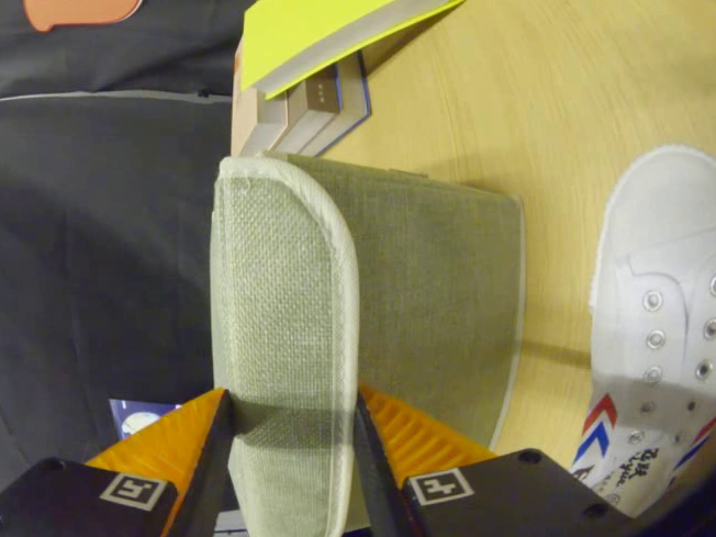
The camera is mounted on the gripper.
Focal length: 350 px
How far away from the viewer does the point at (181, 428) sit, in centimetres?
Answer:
Approximately 9.4 centimetres.
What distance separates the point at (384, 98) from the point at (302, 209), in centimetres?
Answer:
About 28.0 centimetres, straight-line.
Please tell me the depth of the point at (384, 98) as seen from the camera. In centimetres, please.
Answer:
Close to 32.3 centimetres.
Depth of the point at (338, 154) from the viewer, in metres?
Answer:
Around 0.410 metres.
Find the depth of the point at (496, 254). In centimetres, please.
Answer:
Roughly 18.7 centimetres.
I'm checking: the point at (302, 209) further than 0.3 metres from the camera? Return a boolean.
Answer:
false
